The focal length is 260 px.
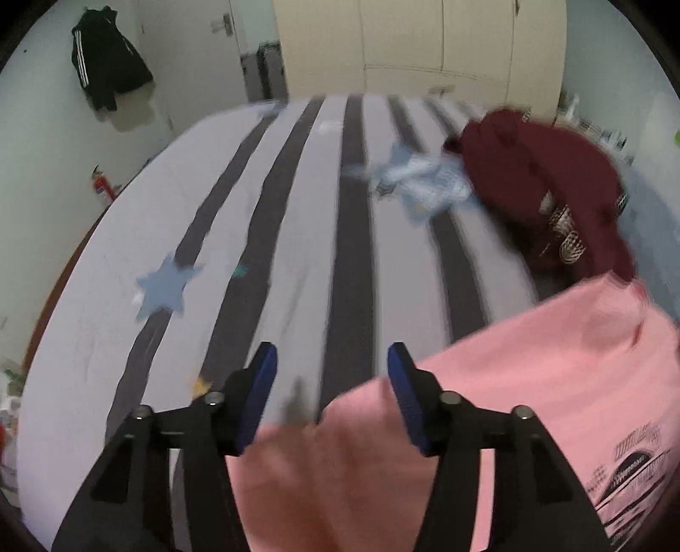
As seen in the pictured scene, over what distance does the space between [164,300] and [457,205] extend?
0.359 m

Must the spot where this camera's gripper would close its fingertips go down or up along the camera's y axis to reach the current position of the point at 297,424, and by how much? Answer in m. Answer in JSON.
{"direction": "down", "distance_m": 0.069}

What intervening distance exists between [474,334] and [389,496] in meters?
0.142

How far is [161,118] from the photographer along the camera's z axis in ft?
5.250

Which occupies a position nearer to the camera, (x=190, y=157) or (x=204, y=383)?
(x=204, y=383)

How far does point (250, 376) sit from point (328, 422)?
0.095 metres

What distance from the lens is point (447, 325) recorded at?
0.657 feet

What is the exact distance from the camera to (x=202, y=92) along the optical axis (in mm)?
1491

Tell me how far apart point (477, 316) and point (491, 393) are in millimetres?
70

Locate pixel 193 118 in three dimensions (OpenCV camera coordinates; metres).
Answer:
(-1.222, -1.339, 1.662)

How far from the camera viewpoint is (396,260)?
24.7 centimetres

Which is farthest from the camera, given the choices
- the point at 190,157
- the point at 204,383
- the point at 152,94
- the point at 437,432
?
the point at 152,94

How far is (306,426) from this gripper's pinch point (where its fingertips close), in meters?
0.080

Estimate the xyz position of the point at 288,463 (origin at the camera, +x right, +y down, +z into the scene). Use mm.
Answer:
(-34, 127, 144)

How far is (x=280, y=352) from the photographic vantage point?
0.199 metres

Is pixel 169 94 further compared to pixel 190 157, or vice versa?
pixel 169 94

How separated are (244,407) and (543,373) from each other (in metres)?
0.220

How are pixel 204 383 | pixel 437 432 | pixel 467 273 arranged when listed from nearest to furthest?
pixel 437 432 → pixel 204 383 → pixel 467 273

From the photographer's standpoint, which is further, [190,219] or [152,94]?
[152,94]

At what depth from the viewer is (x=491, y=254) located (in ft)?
0.792

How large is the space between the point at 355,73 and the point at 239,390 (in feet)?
4.776

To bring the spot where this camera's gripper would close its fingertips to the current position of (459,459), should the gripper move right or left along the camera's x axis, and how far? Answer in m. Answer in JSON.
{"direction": "right", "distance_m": 0.033}

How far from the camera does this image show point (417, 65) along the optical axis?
97.2cm

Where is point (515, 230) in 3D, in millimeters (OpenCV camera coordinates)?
(216, -57, 262)

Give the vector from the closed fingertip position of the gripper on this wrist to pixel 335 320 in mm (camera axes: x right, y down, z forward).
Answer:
(-1, 1, 82)

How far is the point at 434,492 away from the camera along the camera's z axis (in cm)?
4.4

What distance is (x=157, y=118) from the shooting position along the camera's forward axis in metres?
1.555
